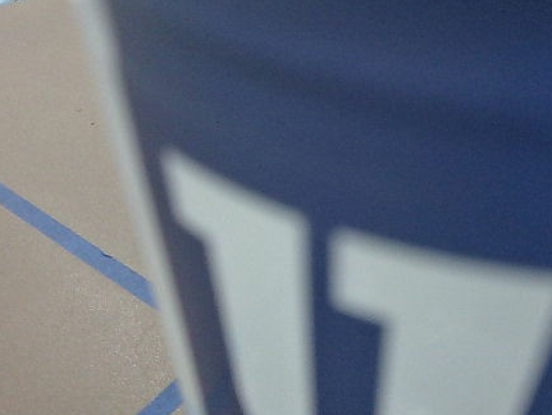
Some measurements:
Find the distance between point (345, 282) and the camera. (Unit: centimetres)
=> 10 cm
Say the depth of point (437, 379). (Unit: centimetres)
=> 10 cm
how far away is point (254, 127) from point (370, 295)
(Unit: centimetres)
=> 4 cm
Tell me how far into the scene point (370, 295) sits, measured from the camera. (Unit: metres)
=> 0.10 m
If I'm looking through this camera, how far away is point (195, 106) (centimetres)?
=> 12 cm
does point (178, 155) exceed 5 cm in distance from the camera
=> Yep
